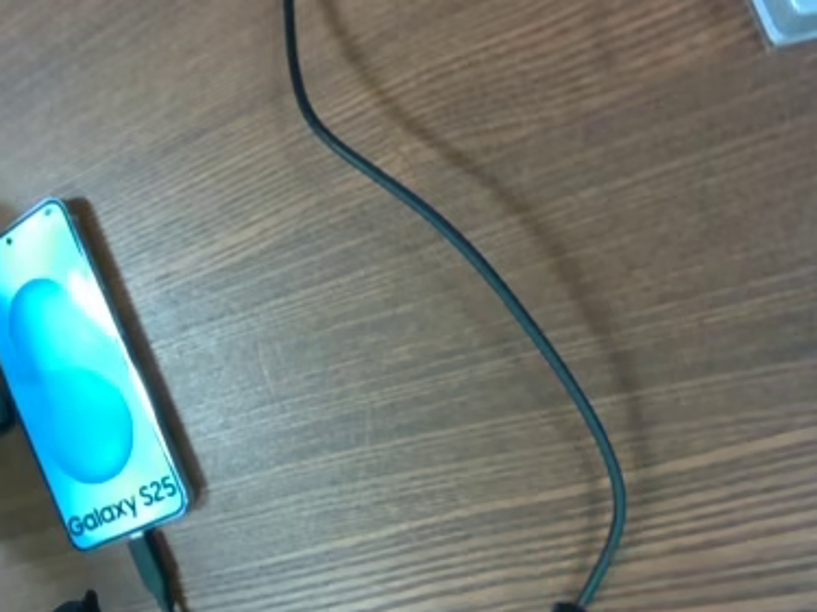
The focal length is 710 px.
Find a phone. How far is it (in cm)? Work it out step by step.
Pixel: (40, 299)
Edges: (9, 227), (136, 530)
Size in the image = sqrt((136 - 9)**2 + (530 - 227)**2) = 329 px
Real size ~ 14.4 cm
Distance = focal length * real size / size in the image = 710 * 14.4 / 329 = 31.1 cm
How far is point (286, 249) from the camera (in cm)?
27.3
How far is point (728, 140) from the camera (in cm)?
21.7
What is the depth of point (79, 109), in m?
0.300
